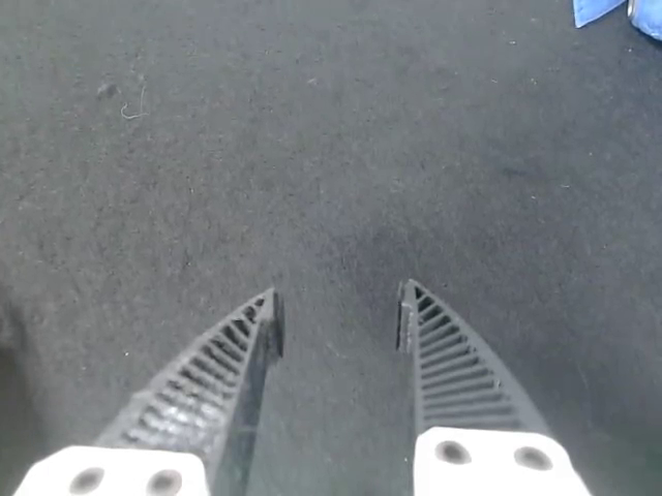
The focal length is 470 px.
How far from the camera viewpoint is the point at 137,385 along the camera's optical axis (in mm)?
187

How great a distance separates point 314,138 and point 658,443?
17.7cm

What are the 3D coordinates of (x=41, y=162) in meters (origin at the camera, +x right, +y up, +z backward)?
(-0.138, 0.039, -0.230)

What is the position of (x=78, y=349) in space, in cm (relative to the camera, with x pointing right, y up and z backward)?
(-10.2, -4.5, -19.5)

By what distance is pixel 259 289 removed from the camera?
195 millimetres

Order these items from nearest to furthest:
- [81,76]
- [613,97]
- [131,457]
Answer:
1. [131,457]
2. [613,97]
3. [81,76]

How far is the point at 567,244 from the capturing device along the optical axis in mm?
187

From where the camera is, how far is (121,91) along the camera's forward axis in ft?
0.792

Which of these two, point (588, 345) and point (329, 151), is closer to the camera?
point (588, 345)

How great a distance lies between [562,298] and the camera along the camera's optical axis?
18.0 cm

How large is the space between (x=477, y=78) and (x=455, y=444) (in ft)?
0.598

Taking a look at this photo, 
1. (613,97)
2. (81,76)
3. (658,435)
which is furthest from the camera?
(81,76)

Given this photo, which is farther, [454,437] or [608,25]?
[608,25]

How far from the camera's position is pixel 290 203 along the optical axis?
20.8 centimetres

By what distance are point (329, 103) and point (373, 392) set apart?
13.3cm

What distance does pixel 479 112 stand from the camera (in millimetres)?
214

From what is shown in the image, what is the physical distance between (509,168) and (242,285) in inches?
4.89

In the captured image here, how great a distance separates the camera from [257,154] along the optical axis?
0.219 m

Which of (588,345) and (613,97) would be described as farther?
(613,97)

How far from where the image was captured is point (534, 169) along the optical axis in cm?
20.0

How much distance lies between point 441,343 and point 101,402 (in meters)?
0.141

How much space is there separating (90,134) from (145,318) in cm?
10.1

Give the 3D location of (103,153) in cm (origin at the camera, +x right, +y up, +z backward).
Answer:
(-10.7, 4.3, -22.9)
